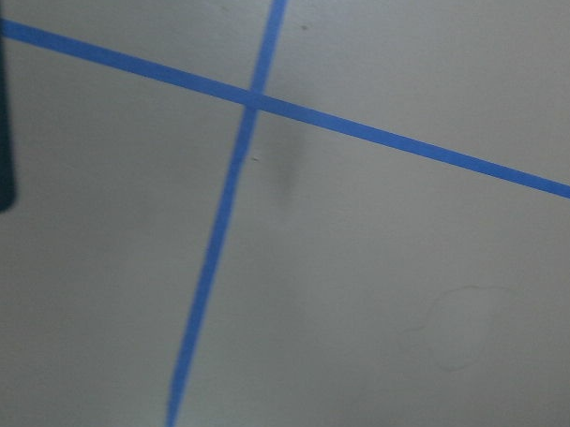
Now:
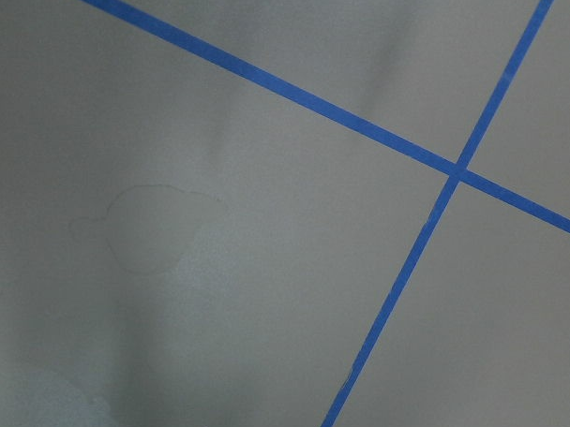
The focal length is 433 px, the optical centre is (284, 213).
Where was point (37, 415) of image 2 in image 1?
out of view
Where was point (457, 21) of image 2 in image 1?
out of view
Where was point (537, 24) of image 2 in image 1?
out of view
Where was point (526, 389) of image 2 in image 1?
out of view
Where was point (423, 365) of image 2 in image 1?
out of view
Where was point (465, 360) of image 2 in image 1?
out of view
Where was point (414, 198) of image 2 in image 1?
out of view
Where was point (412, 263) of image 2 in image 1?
out of view
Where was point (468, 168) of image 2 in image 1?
out of view
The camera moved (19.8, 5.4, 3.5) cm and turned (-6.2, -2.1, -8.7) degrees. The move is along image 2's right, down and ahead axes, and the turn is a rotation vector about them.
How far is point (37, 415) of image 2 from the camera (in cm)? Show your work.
Match in image 1: out of view, so can't triangulate
Estimated depth ~ 32.8 cm
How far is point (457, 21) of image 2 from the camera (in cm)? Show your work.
Match in image 1: out of view, so can't triangulate
Estimated depth ~ 30.7 cm
